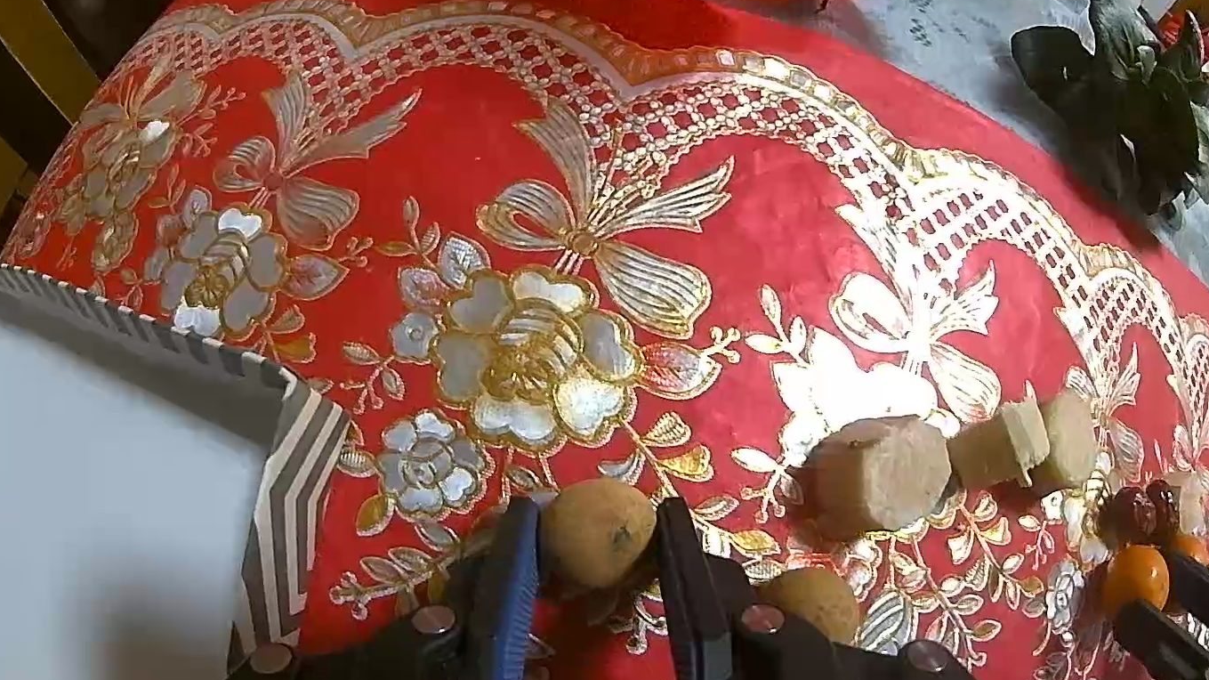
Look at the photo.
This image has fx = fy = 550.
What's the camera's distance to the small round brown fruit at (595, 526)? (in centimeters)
10.7 centimeters
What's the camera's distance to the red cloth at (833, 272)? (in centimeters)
15.3 centimeters
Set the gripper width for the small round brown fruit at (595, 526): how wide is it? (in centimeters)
2.1 centimeters
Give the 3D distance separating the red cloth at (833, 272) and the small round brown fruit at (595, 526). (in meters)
0.104 meters
